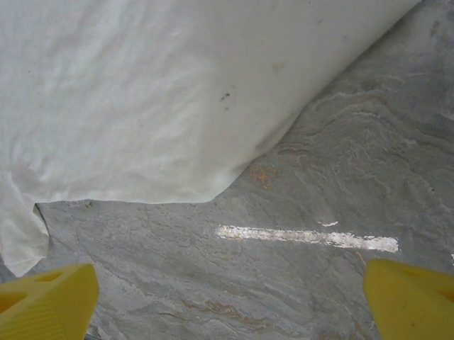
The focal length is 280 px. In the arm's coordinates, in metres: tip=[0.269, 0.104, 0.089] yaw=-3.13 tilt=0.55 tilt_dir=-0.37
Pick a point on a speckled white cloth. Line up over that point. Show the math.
Speckled white cloth: at (145, 100)
Going straight down, the gripper lands at: (296, 202)
Gap right in the picture ~ -0.105 m
Gap up in the picture ~ 0.058 m
Picture right, in the arm's axes = (cos(yaw), sin(yaw)) = (cos(-3.13), sin(-3.13)) = (-1.000, -0.012)
Picture up, in the arm's axes = (-sin(yaw), cos(yaw)) = (0.012, -1.000)
Move = gap right * picture right + gap up * picture up = -0.105 * (-1.000, -0.012) + 0.058 * (0.012, -1.000) = (0.106, -0.057) m
New position = tip + move = (0.269, 0.104) + (0.106, -0.057) = (0.375, 0.047) m
Distance to move = sqrt(0.106**2 + (-0.057)**2) = 0.120 m
Lined up to begin with (within 0.02 m)? 0.120 >= 0.02, so no
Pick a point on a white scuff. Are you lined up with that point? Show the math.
White scuff: at (342, 240)
Going straight down, the gripper lands at: (296, 202)
Gap right in the picture ~ 0.026 m
Gap up in the picture ~ -0.019 m
Picture right, in the arm's axes = (cos(yaw), sin(yaw)) = (cos(-3.13), sin(-3.13)) = (-1.000, -0.012)
Picture up, in the arm's axes = (-sin(yaw), cos(yaw)) = (0.012, -1.000)
Move = gap right * picture right + gap up * picture up = 0.026 * (-1.000, -0.012) + (-0.019) * (0.012, -1.000) = (-0.026, 0.019) m
New position = tip + move = (0.269, 0.104) + (-0.026, 0.019) = (0.243, 0.123) m
Distance to move = sqrt((-0.026)**2 + 0.019**2) = 0.032 m
Lined up (within 0.02 m)? 0.032 >= 0.02, so no
